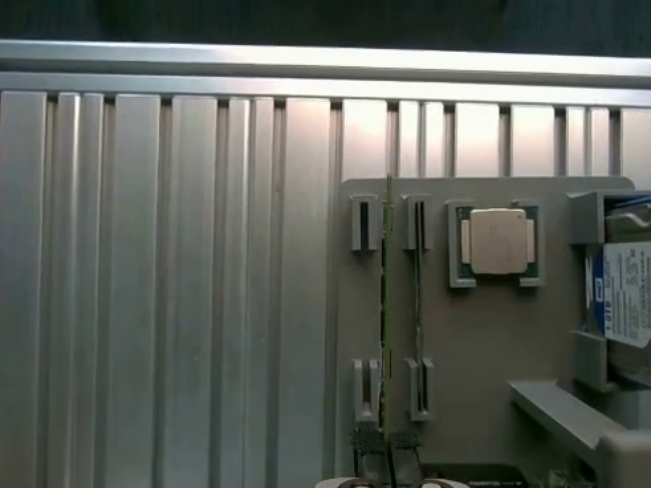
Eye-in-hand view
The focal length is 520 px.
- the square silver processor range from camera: 33.9 centimeters
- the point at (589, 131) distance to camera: 36.3 centimeters
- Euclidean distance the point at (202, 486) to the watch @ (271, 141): not in view
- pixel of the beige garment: not in frame
